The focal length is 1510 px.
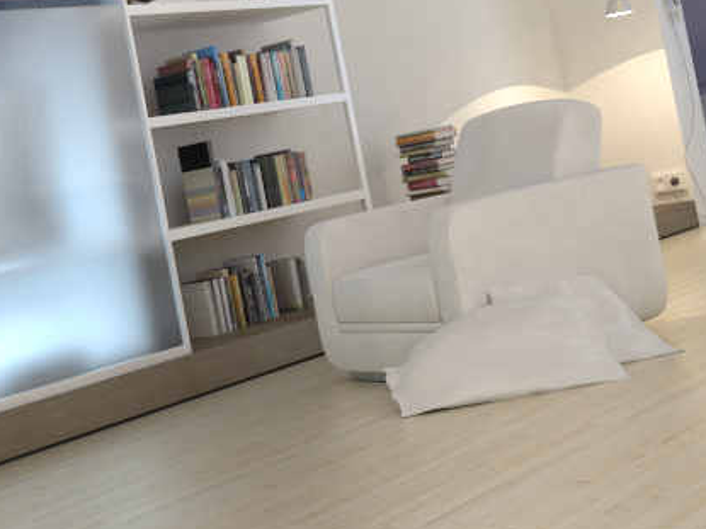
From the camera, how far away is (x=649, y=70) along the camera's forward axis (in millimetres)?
9215

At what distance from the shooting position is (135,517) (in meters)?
3.79

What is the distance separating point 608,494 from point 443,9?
5.74 meters

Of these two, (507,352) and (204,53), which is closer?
(507,352)

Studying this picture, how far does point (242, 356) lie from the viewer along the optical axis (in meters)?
5.95

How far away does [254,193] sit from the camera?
657 centimetres

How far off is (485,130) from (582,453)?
2147 mm

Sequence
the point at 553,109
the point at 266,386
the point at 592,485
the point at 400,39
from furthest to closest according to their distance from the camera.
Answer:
the point at 400,39
the point at 266,386
the point at 553,109
the point at 592,485

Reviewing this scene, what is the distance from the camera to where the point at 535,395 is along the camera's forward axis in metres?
4.49

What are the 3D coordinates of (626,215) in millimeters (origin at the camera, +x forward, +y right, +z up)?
(5143, 916, 170)

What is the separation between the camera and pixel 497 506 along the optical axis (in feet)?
10.7

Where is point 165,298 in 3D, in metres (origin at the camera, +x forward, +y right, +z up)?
(5.69, -0.71, -0.13)

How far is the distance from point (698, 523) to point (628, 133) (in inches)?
264

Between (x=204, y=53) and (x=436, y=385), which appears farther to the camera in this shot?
(x=204, y=53)

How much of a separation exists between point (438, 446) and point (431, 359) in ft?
2.06

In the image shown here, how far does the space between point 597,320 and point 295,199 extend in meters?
2.32

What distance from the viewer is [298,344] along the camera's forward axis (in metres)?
6.21

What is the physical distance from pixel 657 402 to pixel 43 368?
2.18m

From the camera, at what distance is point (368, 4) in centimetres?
804

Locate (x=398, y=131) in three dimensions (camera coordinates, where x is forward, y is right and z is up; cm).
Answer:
(814, 25, 72)

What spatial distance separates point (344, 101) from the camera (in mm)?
7041

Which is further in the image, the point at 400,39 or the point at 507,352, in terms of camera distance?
the point at 400,39

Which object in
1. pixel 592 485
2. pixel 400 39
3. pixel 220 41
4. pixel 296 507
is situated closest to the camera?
pixel 592 485
